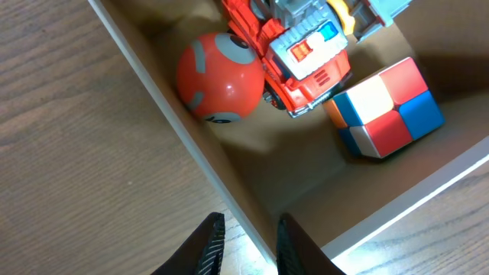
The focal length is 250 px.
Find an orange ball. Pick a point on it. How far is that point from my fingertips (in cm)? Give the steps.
Where the fingertips would meet: pixel (244, 225), depth ≈ 9.5 cm
Orange ball: pixel (219, 69), depth ≈ 14.0 cm
Ahead = object depth − fingertip depth = 14.0 − 9.5 = 4.5 cm
Right of the fingertips ≈ -1.4 cm
Down from the fingertips ≈ -7.2 cm
Straight-line distance = √(ahead² + right² + down²) = √(4.5² + (-1.4)² + (-7.2)²) = 8.6 cm
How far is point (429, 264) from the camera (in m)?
0.213
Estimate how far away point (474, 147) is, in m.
0.119
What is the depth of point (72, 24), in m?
0.212
